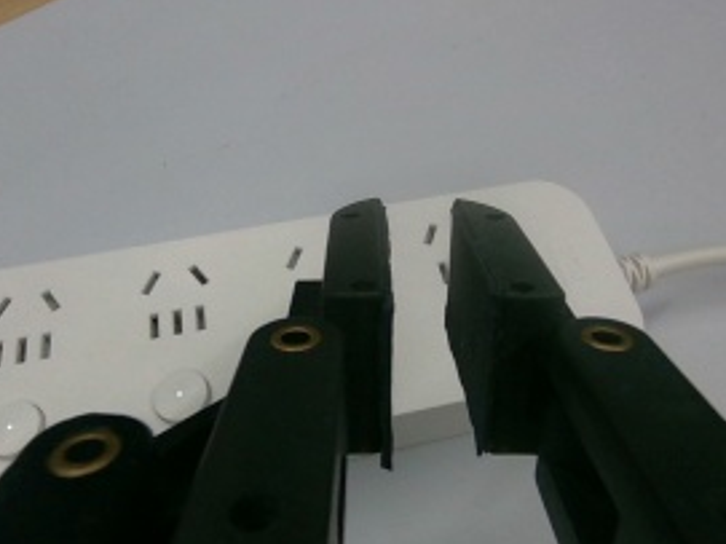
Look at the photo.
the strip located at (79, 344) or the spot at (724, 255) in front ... strip located at (79, 344)
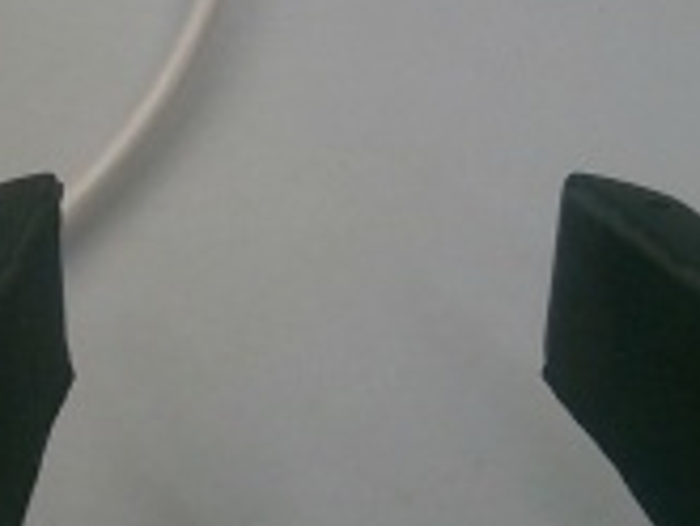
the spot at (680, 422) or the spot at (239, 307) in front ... spot at (680, 422)
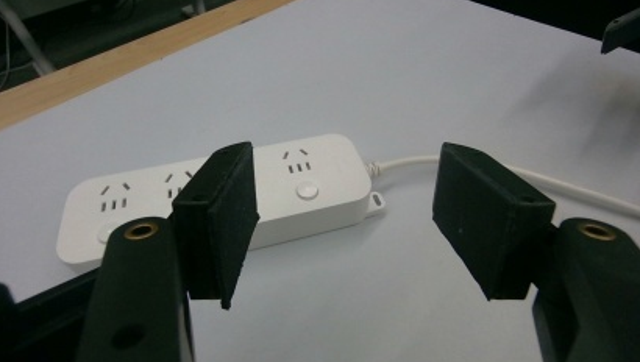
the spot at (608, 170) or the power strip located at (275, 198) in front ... power strip located at (275, 198)
